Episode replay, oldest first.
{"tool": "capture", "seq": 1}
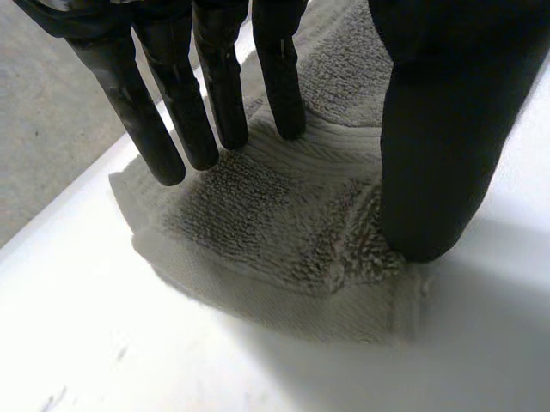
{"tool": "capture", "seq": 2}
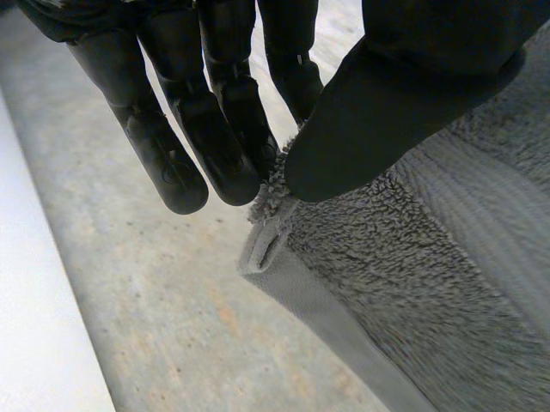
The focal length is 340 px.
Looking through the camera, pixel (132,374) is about twenty-one inches away.
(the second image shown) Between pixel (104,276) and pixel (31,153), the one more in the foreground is pixel (104,276).
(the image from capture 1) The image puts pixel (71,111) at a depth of twenty-five inches.
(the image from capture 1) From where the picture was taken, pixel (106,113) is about twenty-six inches away.
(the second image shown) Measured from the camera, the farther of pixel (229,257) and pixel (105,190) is pixel (105,190).
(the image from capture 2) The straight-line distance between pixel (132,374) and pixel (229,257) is ten inches.
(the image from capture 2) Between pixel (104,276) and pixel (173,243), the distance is six inches.
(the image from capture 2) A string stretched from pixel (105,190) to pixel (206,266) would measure twelve inches.
